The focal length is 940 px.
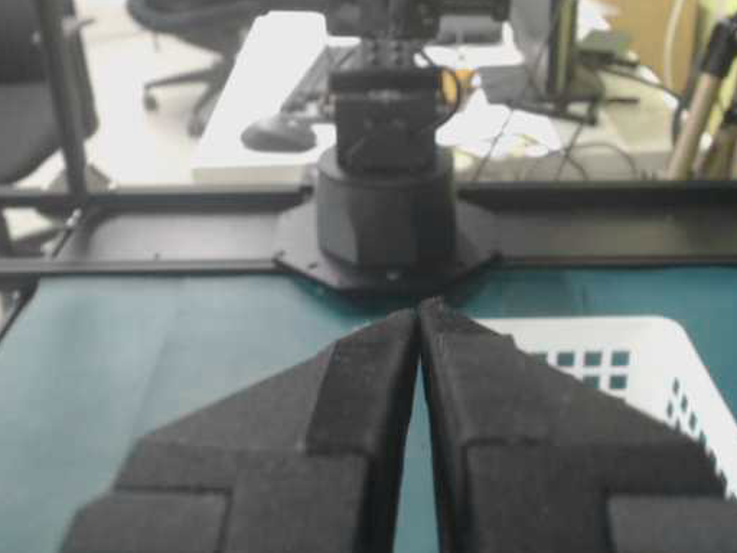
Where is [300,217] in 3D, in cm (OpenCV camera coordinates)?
(-6.1, -5.3, 84.2)

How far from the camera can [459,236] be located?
2.654 feet

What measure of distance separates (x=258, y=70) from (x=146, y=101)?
186.0cm

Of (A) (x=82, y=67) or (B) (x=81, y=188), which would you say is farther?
(A) (x=82, y=67)

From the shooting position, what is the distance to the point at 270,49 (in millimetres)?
1555

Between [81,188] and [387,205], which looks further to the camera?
[81,188]

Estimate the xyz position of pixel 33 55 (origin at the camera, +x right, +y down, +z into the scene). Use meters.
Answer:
(-0.714, -0.470, 2.026)

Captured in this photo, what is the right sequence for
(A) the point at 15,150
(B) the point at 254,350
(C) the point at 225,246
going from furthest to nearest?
1. (A) the point at 15,150
2. (C) the point at 225,246
3. (B) the point at 254,350

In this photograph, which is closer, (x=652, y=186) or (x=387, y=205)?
(x=387, y=205)

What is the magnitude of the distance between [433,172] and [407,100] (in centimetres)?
6.7

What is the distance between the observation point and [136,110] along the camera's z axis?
3155mm

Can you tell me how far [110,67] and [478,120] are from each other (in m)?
2.554

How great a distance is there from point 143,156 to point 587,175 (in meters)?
1.880

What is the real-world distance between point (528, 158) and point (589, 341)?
2.332 feet

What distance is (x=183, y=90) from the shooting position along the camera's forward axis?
3.362m

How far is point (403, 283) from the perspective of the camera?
2.408 feet

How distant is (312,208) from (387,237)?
14.3cm

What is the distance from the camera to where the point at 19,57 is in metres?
2.023

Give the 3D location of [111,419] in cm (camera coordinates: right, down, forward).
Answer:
(-16.9, 9.4, 61.6)

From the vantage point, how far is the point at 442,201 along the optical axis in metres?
0.740

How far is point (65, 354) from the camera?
2.246 ft

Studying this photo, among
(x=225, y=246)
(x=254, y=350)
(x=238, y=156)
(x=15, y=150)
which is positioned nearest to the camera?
(x=254, y=350)

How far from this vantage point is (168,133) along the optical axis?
296.8 cm
